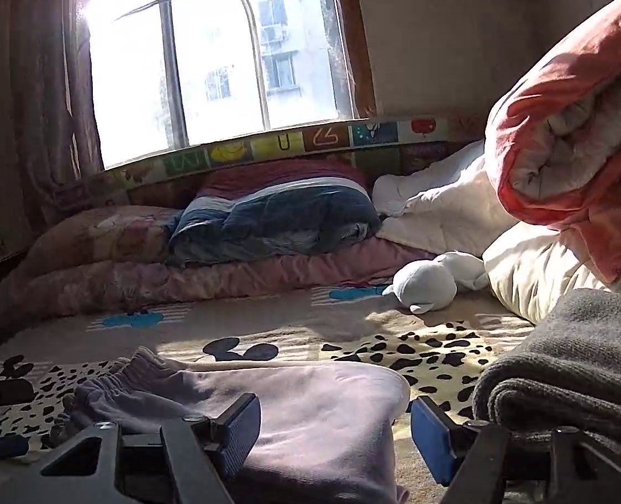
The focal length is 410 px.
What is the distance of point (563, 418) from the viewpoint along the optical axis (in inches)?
4.64

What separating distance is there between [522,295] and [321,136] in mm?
969

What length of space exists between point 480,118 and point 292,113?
677 millimetres

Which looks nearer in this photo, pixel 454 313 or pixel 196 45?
pixel 454 313

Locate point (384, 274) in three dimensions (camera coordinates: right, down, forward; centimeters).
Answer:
(17.4, 5.1, 95.9)

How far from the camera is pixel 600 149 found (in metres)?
0.433

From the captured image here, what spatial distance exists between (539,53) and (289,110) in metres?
1.015

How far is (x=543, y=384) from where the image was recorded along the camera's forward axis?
0.129m

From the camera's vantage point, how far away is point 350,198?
105.0 centimetres

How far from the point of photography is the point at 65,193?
4.747 feet

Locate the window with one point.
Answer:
(209, 44)

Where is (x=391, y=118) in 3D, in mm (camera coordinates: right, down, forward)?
(274, -472, 1369)

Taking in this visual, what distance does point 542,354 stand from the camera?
0.144 m

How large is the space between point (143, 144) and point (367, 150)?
833mm

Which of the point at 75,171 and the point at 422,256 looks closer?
the point at 422,256

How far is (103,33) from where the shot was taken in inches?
52.37

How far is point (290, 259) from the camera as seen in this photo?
40.26 inches

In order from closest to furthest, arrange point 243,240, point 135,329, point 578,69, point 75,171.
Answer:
point 578,69 < point 135,329 < point 243,240 < point 75,171
